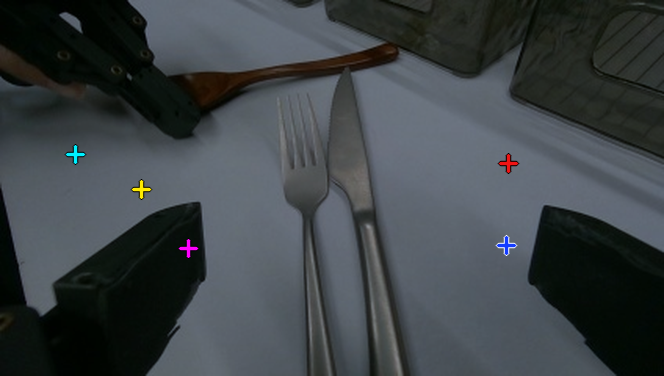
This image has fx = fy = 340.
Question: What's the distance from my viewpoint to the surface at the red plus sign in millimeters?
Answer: 167 millimeters

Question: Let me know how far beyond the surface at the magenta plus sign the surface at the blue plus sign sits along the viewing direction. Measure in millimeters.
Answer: 64 millimeters

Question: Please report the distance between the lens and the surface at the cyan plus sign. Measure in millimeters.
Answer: 222 millimeters

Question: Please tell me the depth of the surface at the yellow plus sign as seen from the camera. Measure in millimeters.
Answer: 192 millimeters

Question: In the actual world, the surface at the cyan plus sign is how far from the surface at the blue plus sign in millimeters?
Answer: 258 millimeters

